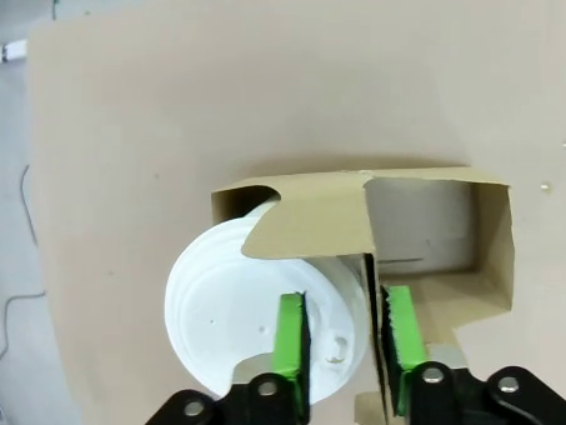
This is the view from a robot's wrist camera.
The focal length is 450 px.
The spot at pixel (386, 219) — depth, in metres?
Estimated at 0.348 metres.
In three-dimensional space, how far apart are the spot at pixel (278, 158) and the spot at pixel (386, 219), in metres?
roughly 0.098 metres
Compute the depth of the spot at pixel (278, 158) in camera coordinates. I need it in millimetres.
352 millimetres.
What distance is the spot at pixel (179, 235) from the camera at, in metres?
Approximately 0.372 metres.
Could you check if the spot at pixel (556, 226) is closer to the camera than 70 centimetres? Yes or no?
Yes.
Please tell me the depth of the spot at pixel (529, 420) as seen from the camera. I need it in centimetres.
That's 8.5 centimetres.
